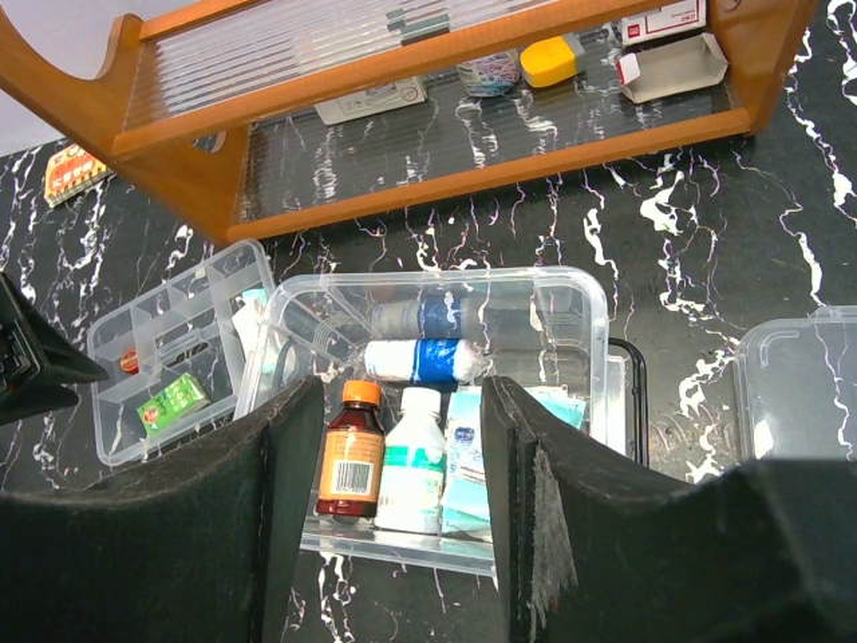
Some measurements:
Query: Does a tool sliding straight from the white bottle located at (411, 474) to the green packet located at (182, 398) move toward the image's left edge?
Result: yes
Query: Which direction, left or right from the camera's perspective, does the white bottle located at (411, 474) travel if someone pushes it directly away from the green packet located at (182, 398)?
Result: right
